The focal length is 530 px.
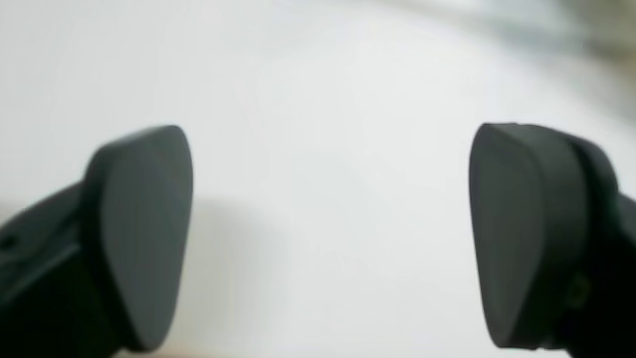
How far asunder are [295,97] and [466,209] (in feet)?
0.221

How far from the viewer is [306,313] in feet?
0.519

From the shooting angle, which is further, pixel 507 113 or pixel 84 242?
pixel 507 113

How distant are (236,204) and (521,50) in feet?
0.355

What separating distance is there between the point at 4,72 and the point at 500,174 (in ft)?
0.591

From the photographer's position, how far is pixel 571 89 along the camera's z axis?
0.563 ft

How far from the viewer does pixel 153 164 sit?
0.099m

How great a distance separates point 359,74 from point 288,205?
0.051m

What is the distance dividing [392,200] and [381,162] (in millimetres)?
13

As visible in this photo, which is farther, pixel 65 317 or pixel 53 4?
pixel 53 4

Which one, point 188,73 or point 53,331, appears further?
point 188,73

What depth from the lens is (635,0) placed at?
0.171m

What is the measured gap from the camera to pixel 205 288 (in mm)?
163

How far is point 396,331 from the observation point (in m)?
0.155

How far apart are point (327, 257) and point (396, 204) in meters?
0.027

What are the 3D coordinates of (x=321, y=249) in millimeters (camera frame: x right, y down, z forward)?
(1, 22, 163)

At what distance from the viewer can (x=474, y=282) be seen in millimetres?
157

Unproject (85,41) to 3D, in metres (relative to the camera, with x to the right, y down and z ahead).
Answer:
(-0.083, -0.049, 0.194)

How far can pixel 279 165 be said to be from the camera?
172 millimetres

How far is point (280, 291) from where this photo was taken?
0.161m

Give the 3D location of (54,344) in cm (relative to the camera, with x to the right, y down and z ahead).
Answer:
(-3.7, 2.3, 7.5)
